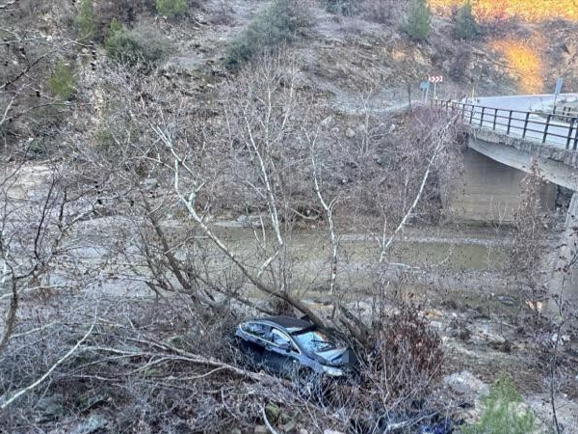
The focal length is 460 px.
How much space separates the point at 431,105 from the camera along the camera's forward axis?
83.6 ft

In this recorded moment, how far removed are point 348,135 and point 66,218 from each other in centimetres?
2155

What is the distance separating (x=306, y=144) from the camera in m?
19.1

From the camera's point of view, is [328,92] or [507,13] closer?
[328,92]

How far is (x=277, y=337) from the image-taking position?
9248mm

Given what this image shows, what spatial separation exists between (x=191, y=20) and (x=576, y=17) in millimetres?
35654

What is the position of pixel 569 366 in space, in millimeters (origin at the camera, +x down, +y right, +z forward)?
(3491, 6577, 11039)

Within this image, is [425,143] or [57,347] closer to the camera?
[57,347]

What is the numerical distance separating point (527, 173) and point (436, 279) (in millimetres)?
6351

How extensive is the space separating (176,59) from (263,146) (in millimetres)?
20201

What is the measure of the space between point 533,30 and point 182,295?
45691mm

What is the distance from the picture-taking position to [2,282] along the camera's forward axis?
17.0 ft

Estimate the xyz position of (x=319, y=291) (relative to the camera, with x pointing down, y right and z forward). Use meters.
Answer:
(2.69, 1.09, 16.60)

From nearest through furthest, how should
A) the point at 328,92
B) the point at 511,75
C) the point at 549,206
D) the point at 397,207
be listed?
the point at 397,207, the point at 549,206, the point at 328,92, the point at 511,75

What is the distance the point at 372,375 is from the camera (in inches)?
296

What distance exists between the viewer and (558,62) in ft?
139

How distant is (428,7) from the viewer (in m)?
37.5

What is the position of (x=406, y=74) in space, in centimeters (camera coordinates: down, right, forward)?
(-1062, 873, 3473)

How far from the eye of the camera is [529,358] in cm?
1230

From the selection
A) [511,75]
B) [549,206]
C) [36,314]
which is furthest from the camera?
[511,75]

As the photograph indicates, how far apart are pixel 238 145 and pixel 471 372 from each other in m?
16.3

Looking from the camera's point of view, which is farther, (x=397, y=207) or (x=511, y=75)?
(x=511, y=75)

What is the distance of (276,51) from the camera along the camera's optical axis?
30789mm
